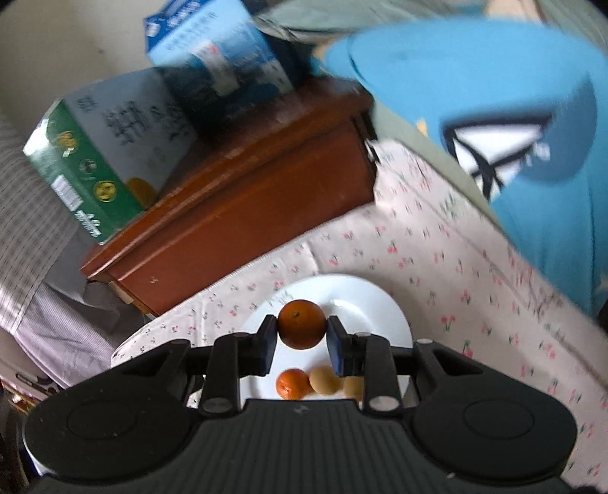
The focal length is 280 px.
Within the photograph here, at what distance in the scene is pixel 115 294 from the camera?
0.563 m

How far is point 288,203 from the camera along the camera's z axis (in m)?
0.375

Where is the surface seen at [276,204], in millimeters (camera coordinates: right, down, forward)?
(-31, -68, 372)

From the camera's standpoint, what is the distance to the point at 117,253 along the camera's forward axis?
34.5 cm

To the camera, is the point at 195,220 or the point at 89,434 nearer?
the point at 89,434

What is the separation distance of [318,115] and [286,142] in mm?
49

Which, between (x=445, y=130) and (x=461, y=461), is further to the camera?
(x=445, y=130)

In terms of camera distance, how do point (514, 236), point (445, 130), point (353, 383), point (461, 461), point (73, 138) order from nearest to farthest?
point (461, 461) < point (514, 236) < point (445, 130) < point (353, 383) < point (73, 138)

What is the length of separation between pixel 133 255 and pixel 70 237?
0.367 metres

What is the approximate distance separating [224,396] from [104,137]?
0.361 m

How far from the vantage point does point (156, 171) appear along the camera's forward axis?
36.7 centimetres

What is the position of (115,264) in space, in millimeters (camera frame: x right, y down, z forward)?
(-284, 14, 370)

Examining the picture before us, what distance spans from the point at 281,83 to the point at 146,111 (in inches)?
9.38

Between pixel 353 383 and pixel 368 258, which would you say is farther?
pixel 368 258

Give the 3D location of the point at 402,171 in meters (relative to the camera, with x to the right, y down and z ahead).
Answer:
(0.115, -0.094, 0.291)

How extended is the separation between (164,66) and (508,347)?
0.682 metres

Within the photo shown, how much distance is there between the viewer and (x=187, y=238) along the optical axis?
0.373 meters

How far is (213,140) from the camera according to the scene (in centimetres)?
42.1

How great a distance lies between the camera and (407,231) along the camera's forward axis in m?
0.329

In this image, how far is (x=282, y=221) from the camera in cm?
39.1

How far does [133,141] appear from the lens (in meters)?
0.332

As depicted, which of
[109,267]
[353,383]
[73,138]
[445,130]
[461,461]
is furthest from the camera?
[109,267]

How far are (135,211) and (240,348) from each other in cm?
30.4
